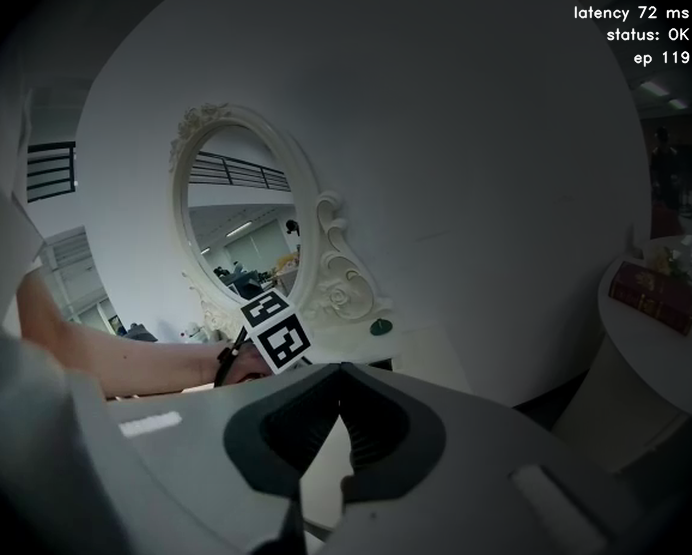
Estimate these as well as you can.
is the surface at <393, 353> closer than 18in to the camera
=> yes
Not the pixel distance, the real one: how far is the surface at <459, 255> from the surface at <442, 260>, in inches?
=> 1.7in
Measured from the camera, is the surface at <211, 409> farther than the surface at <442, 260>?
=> no
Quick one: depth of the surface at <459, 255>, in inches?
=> 16.0in
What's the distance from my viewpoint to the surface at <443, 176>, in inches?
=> 13.2in
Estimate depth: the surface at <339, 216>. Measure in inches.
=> 15.8in
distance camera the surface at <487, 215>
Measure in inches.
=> 13.8in
